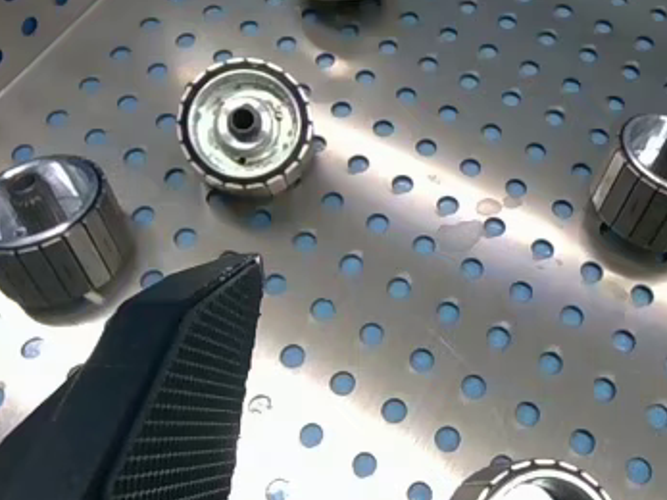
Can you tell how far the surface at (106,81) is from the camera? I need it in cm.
I'd estimate 25.8 cm.
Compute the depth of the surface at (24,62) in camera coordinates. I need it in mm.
Looks like 260 mm.
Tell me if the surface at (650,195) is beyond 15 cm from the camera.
yes
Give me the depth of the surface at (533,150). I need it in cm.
24.4 cm.
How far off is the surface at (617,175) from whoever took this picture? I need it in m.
I'd say 0.211 m.
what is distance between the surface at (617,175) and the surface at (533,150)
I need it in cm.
I get 3.8 cm.
